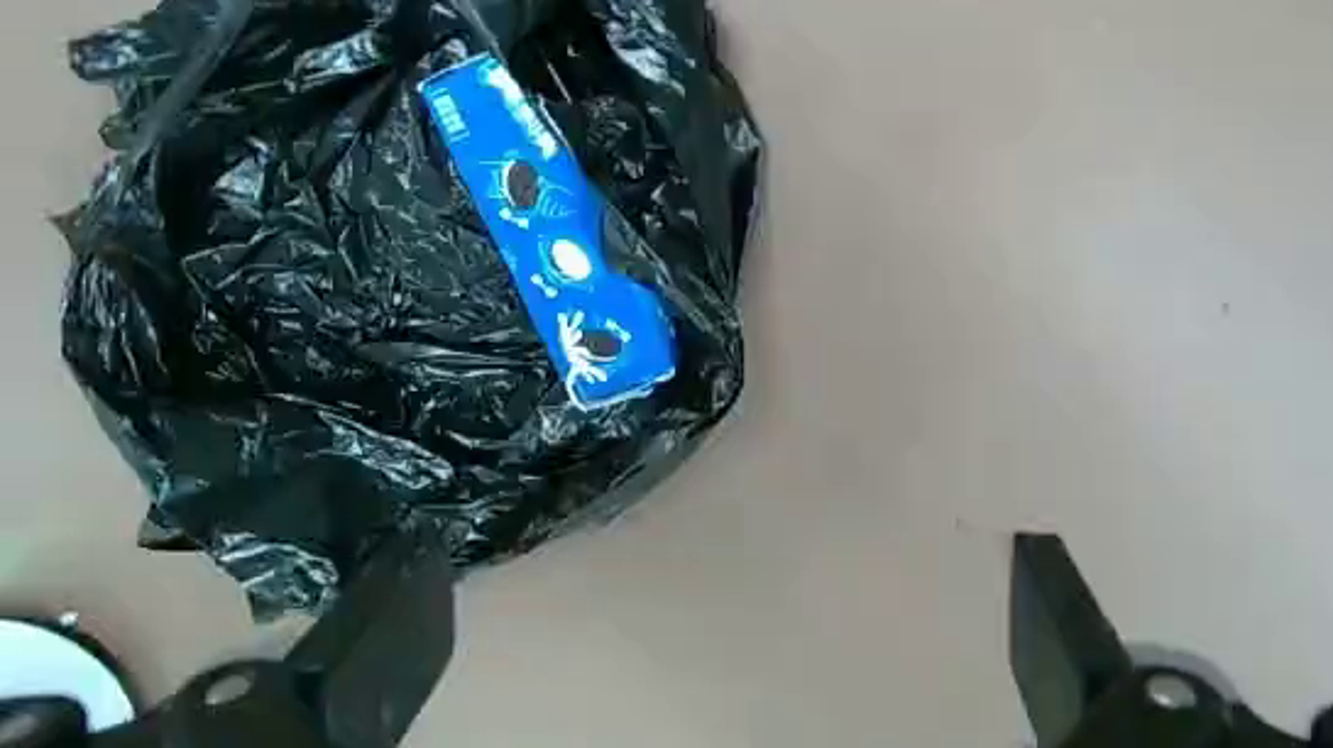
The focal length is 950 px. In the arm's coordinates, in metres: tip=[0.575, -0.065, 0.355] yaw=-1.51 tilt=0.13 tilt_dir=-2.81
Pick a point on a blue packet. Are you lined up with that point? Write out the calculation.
Blue packet: at (600, 321)
Where the gripper would land: (758, 175)
Gap right in the image ≈ -0.077 m
Gap up in the image ≈ -0.062 m
Image right, in the arm's axes = (cos(yaw), sin(yaw)) = (cos(-1.51), sin(-1.51)) = (0.061, -0.998)
Image up, in the arm's axes = (-sin(yaw), cos(yaw)) = (0.998, 0.061)
Move = gap right * image right + gap up * image up = -0.077 * (0.061, -0.998) + (-0.062) * (0.998, 0.061) = (-0.067, 0.073) m
New position = tip + move = (0.575, -0.065) + (-0.067, 0.073) = (0.508, 0.008) m
Distance to move = sqrt((-0.067)^2 + 0.073^2) = 0.099 m
Lined up (within 0.02 m)? 0.099 >= 0.02, so no
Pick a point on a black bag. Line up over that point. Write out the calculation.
Black bag: at (306, 353)
Where the gripper would land: (758, 175)
Gap right in the image ≈ -0.250 m
Gap up in the image ≈ -0.099 m
Image right, in the arm's axes = (cos(yaw), sin(yaw)) = (cos(-1.51), sin(-1.51)) = (0.061, -0.998)
Image up, in the arm's axes = (-sin(yaw), cos(yaw)) = (0.998, 0.061)
Move = gap right * image right + gap up * image up = -0.250 * (0.061, -0.998) + (-0.099) * (0.998, 0.061) = (-0.114, 0.243) m
New position = tip + move = (0.575, -0.065) + (-0.114, 0.243) = (0.461, 0.178) m
Distance to move = sqrt((-0.114)^2 + 0.243^2) = 0.268 m
Already lined up (within 0.02 m)? 0.268 >= 0.02, so no
